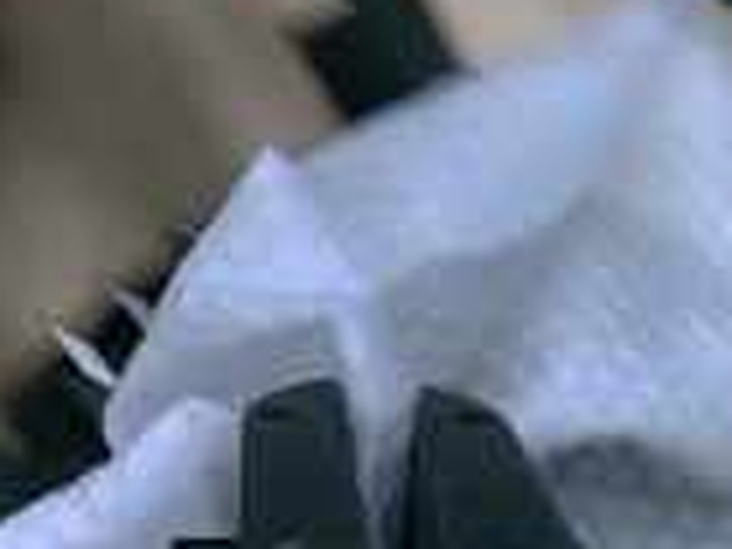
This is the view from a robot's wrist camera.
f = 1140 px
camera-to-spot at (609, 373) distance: 9 centimetres
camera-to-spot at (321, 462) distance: 8 centimetres
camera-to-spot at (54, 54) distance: 21 centimetres
